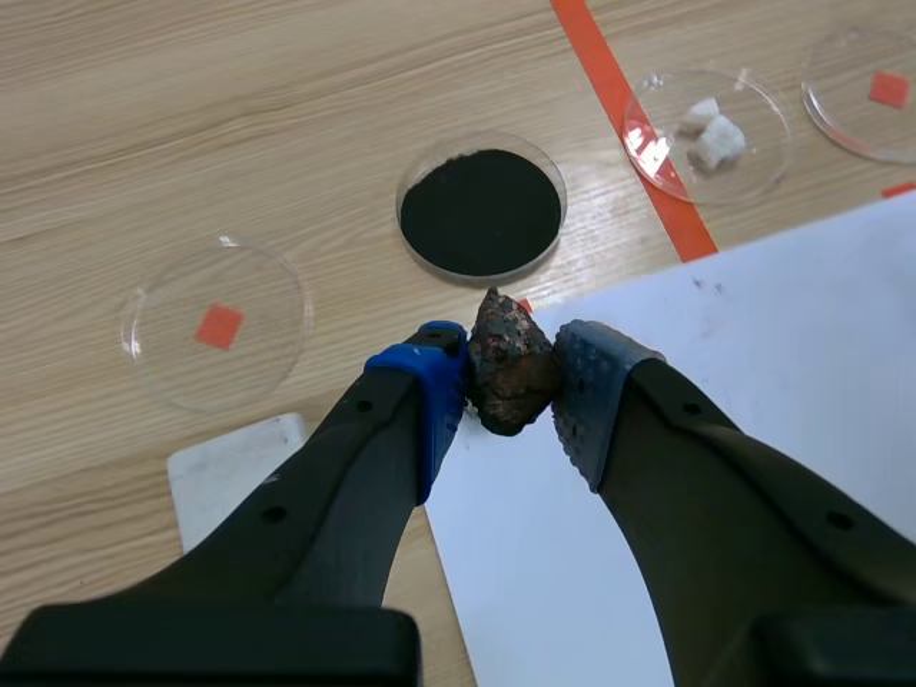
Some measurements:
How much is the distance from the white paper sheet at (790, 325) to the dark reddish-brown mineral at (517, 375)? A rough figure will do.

20 centimetres.

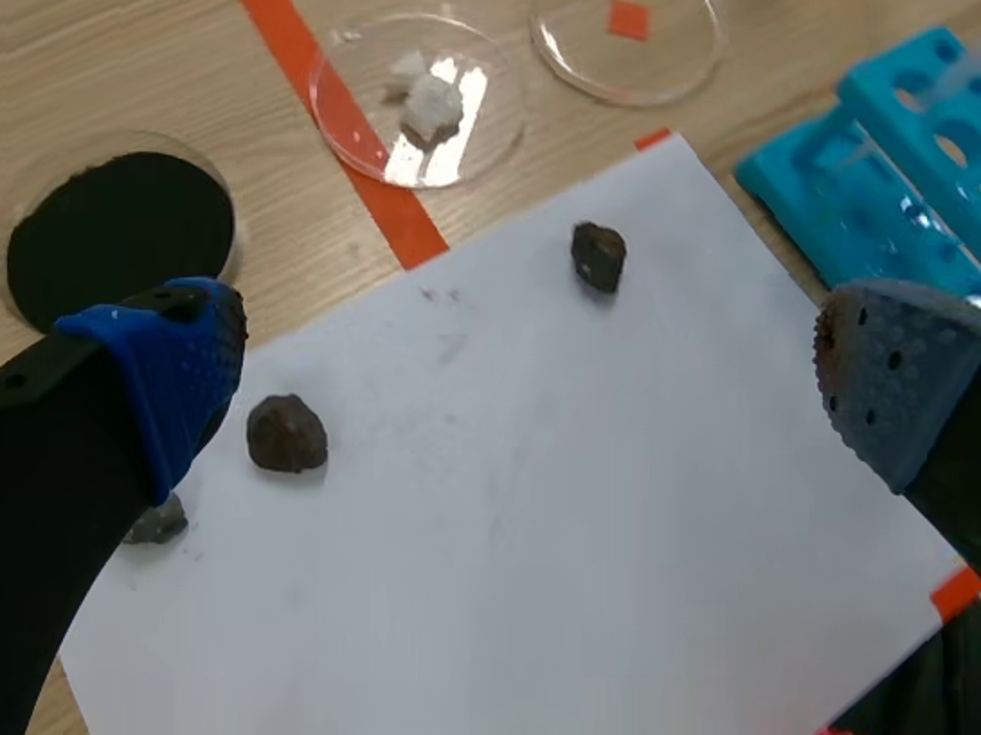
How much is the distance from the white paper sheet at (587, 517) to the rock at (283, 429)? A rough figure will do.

11 centimetres.

